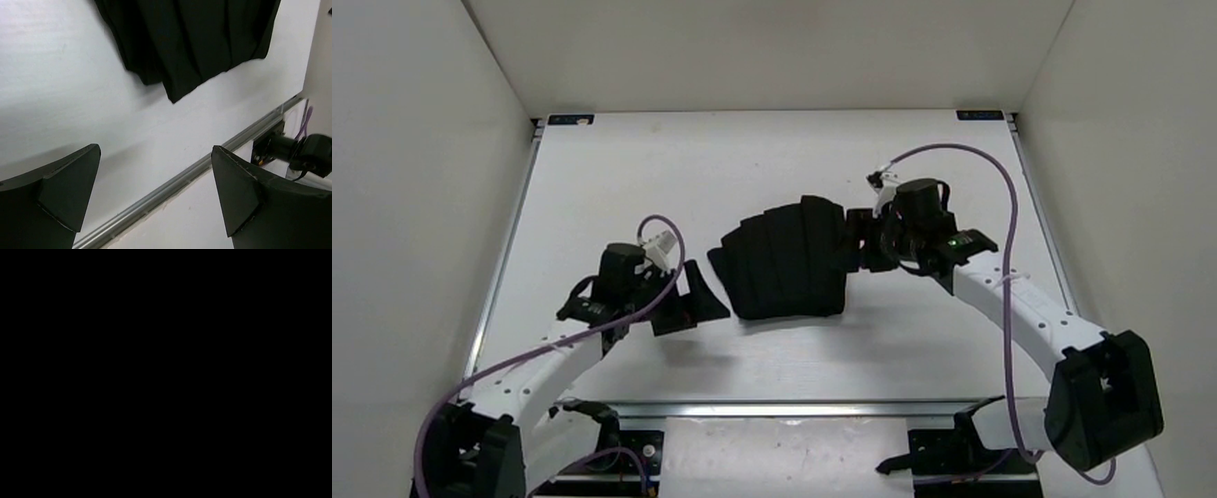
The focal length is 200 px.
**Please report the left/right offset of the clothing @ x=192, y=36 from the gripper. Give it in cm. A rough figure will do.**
4 right

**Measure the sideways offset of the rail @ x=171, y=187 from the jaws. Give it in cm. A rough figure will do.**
2 right

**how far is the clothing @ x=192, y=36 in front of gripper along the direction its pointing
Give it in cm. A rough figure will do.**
14

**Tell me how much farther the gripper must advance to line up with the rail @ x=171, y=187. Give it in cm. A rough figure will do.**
4

